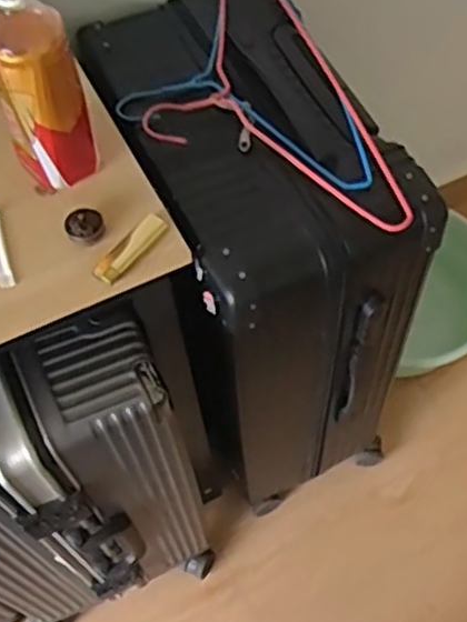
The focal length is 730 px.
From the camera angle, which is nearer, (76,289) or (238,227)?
(76,289)

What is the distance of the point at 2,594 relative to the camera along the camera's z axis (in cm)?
94.7

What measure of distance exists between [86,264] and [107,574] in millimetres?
480

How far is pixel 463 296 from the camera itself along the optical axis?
1308mm

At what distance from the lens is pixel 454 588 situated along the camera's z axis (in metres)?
1.145

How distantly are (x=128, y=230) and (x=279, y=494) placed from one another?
0.671 m

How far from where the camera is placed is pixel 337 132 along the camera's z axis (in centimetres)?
80.5

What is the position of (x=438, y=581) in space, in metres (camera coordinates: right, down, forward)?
(0.348, 0.456, 1.152)

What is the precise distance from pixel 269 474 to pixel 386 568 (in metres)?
0.271

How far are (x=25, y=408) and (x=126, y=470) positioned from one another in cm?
14.2

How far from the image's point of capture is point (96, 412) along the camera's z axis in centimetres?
69.8

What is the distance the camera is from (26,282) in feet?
2.204

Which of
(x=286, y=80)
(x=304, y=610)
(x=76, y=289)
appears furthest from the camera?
(x=304, y=610)

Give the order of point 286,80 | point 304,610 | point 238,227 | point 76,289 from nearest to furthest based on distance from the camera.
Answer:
point 76,289 → point 238,227 → point 286,80 → point 304,610

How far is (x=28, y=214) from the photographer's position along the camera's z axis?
715 mm

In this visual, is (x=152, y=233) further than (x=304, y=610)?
No

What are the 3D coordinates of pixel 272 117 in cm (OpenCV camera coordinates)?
(4.4, -20.1, 82.4)

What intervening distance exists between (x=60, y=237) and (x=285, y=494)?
0.708m

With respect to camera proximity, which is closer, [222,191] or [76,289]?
[76,289]

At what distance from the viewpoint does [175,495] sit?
0.916m

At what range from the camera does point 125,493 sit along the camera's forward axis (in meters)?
0.830

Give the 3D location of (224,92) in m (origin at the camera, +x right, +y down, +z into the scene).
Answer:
(-0.007, -0.228, 0.838)

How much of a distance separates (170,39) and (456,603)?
93.6 centimetres
